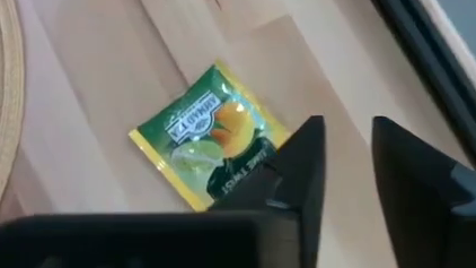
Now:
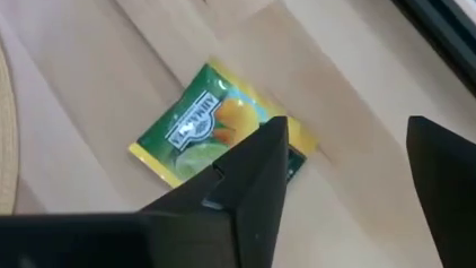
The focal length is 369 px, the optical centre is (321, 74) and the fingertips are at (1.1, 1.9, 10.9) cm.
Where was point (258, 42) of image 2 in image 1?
[264, 52]
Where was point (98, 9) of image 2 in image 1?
out of view
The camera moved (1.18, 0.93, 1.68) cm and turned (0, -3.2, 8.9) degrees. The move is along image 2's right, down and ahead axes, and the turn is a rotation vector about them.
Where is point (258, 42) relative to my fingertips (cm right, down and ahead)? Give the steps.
Match in image 1: (264, 52)
Lens distortion: small
Without the rotation = (264, 52) rotated by (0, 3.2, -8.9) degrees = (282, 60)
Shift in x = 282 - 258 = 24 px
Pixels from centre = 282 - 321 = -39 px
Depth = (focal length * move right - pixels from centre * move ahead) / shift = (369 * 1.18 - (-39) * 1.68) / 24 = (435.42 - (-65.52)) / 24 = 500.94 / 24 = 20.9 cm
Right of the camera = (x - centre x) * depth / focal length = (258 - 321) * 20.9 / 369 = -3.6 cm
Down from the camera = (y - centre y) * depth / focal length = (42 - 74) * 20.9 / 369 = -1.8 cm
Offset = (right, down, depth) - fingertips = (-3.6, -1.8, 20.9) - (1.1, 1.9, 10.9) = (-4.7, -3.7, 10.0) cm
Between the fingers? no
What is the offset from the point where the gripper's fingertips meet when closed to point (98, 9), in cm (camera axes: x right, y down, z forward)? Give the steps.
Match in image 1: out of view, so can't triangulate
Depth by eye ~ 20.9 cm
Right of the camera ~ -12.8 cm
Down from the camera ~ -3.7 cm
Offset = (right, down, depth) - fingertips = (-12.8, -3.7, 20.9) - (1.1, 1.9, 10.9) = (-13.9, -5.6, 10.0) cm
Between the fingers? no
